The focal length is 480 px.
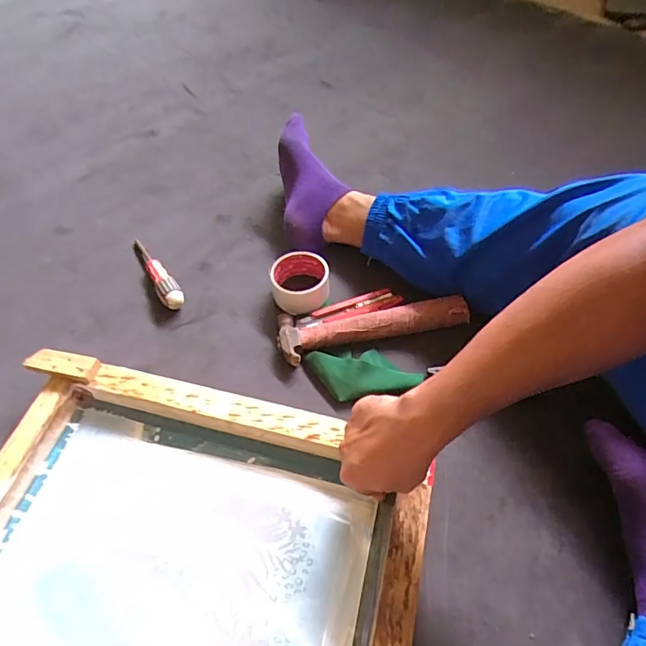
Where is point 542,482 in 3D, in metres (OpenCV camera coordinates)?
(0.242, 0.176, 0.527)

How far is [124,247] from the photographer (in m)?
0.755

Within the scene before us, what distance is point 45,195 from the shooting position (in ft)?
2.714

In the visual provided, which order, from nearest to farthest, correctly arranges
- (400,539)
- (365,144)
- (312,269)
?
(400,539)
(312,269)
(365,144)

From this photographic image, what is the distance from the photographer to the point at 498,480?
544 millimetres

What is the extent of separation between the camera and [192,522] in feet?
1.731

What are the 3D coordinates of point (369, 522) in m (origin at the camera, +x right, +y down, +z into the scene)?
(0.051, 0.217, 0.519)

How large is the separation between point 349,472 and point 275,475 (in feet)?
0.412

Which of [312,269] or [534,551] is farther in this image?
[312,269]

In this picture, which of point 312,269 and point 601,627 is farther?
point 312,269

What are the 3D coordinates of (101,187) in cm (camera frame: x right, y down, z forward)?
(-38.8, -23.8, 83.8)

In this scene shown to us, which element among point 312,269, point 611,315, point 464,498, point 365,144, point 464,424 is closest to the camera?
point 611,315

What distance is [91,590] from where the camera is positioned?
49.1 cm

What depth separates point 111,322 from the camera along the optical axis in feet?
2.246

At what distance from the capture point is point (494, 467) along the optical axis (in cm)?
55.1

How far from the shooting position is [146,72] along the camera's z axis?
1030 mm

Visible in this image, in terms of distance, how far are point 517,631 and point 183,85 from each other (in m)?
1.080

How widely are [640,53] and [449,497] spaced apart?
1124 millimetres

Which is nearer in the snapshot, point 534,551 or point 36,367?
point 534,551

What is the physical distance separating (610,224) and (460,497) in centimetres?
33.8

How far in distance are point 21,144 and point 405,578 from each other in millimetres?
1017

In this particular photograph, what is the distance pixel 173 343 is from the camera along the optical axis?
65.2cm

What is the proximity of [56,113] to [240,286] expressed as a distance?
648 millimetres
